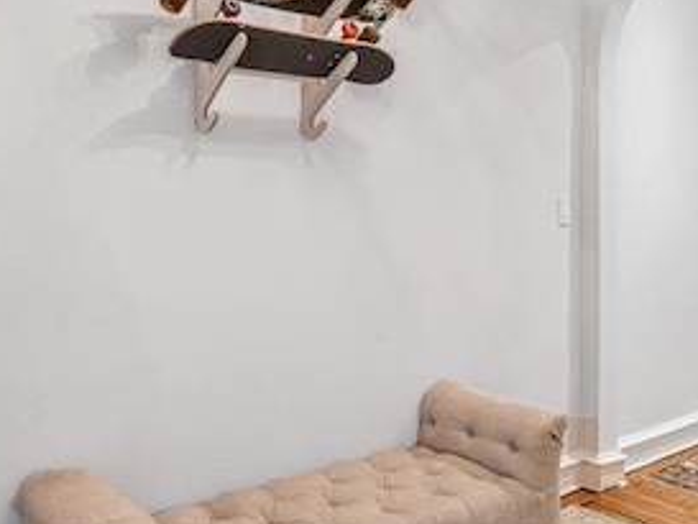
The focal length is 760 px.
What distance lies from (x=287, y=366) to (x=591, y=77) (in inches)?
75.6

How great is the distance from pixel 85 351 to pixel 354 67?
43.9 inches

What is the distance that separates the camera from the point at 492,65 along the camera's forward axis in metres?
2.98

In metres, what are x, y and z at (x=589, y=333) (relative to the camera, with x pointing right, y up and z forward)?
(1.08, -0.31, 3.38)

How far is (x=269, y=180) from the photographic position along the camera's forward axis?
238 cm

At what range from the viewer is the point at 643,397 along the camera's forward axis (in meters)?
3.70

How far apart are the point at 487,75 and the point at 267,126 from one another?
1061 millimetres

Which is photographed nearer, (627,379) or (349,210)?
(349,210)

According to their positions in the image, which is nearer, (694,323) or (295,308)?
(295,308)

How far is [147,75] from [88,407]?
0.92 m

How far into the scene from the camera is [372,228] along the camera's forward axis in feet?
8.72

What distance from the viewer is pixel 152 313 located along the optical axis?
2.17m

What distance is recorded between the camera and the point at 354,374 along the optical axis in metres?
2.64

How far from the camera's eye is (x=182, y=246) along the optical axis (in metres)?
2.22

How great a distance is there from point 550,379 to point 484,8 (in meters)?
1.60

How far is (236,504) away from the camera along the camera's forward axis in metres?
2.23

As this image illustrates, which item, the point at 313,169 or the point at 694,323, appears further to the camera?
the point at 694,323

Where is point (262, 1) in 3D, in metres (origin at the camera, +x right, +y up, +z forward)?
(-0.25, 0.76, 2.16)

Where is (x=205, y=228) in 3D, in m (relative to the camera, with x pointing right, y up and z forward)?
(-0.42, 0.11, 2.26)

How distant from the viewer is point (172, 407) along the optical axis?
2.23 metres

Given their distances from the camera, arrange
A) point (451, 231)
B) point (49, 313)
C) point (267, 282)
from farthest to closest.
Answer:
point (451, 231) → point (267, 282) → point (49, 313)

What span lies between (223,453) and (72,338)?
59 centimetres

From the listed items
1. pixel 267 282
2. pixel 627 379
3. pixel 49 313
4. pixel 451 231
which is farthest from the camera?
pixel 627 379
